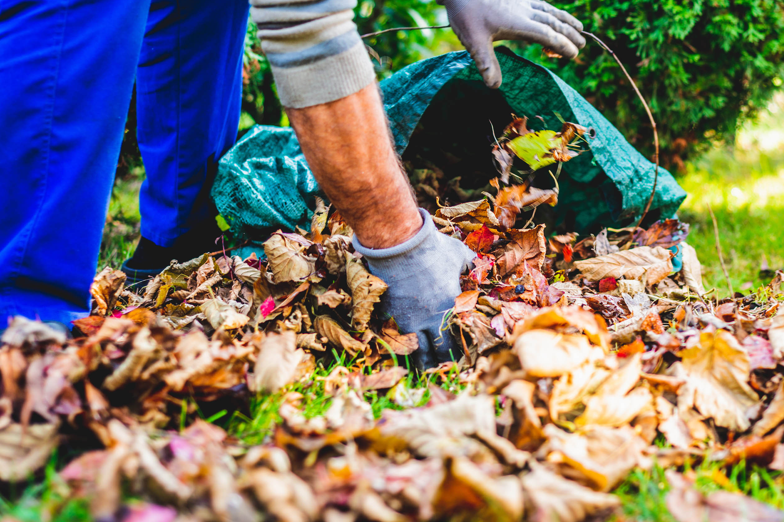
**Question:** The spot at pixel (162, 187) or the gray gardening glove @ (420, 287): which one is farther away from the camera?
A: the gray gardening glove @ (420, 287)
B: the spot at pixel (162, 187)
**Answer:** B

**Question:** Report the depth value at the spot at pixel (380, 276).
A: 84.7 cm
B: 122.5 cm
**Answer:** A

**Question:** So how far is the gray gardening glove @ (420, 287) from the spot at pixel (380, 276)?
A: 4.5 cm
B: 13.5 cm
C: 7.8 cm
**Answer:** A

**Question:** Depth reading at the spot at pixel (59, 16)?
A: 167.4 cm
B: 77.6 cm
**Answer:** B

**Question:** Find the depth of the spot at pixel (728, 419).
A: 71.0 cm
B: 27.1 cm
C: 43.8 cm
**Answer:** A

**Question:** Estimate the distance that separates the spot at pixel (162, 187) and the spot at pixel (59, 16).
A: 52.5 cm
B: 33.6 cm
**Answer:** B

